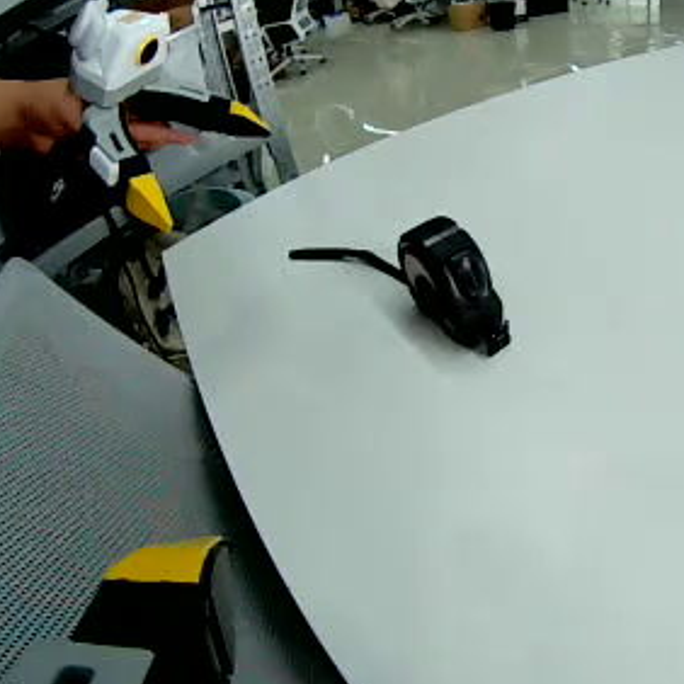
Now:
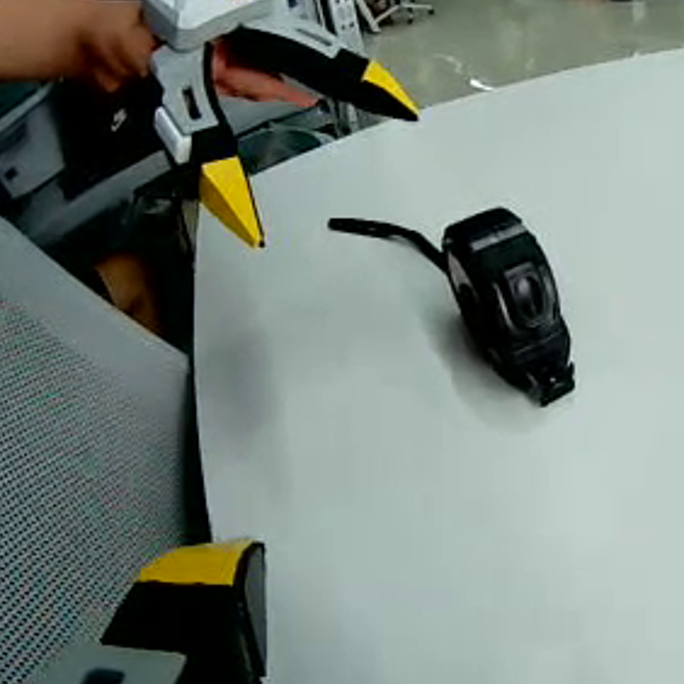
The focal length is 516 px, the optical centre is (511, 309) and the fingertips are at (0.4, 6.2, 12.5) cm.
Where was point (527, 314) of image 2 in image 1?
[471, 286]
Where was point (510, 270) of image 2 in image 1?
[455, 256]
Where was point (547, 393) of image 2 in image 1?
[491, 347]
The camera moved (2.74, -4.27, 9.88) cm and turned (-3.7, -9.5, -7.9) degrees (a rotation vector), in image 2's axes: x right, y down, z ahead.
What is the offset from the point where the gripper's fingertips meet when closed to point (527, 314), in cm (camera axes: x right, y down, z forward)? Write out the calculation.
In image 1: (471, 286)
Lens distortion: small
With the camera's turn undone = (471, 286) rotated by (3.7, 9.5, 7.9) degrees = (562, 253)
Disparity in y = 253 − 314 = -61 px
Pixels from centre = 253 − 309 = -56 px
Depth = (focal length × move down − pixels from centre × move ahead) ÷ disparity = (516 × (-4.27) − (-56) × 9.88) ÷ (-61) = (-2203.32 − (-553.28)) ÷ (-61) = -1650.04 ÷ (-61) = 27.0 cm
Right of the camera = (x − centre x) × depth ÷ focal length = (527 − 511) × 27.0 ÷ 516 = 0.8 cm
Down from the camera = (y − centre y) × depth ÷ focal length = (314 − 309) × 27.0 ÷ 516 = 0.3 cm
From the fingertips = (right, down, depth) − fingertips = (0.8, 0.3, 27.0) − (0.4, 6.2, 12.5) = (0.4, -5.9, 14.5) cm
Is that point where the fingertips would close? no
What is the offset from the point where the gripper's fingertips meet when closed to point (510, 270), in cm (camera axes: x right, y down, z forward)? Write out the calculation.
In image 1: (455, 256)
Lens distortion: small
With the camera's turn undone = (455, 256) rotated by (3.7, 9.5, 7.9) degrees = (551, 221)
Disparity in y = 221 − 270 = -49 px
Pixels from centre = 221 − 309 = -88 px
Depth = (focal length × move down − pixels from centre × move ahead) ÷ disparity = (516 × (-4.27) − (-88) × 9.88) ÷ (-49) = (-2203.32 − (-869.44)) ÷ (-49) = -1333.88 ÷ (-49) = 27.2 cm
Right of the camera = (x − centre x) × depth ÷ focal length = (510 − 511) × 27.2 ÷ 516 = -0.1 cm
Down from the camera = (y − centre y) × depth ÷ focal length = (270 − 309) × 27.2 ÷ 516 = -2.1 cm
From the fingertips = (right, down, depth) − fingertips = (-0.1, -2.1, 27.2) − (0.4, 6.2, 12.5) = (-0.5, -8.3, 14.7) cm
Is that point where the fingertips would close? no
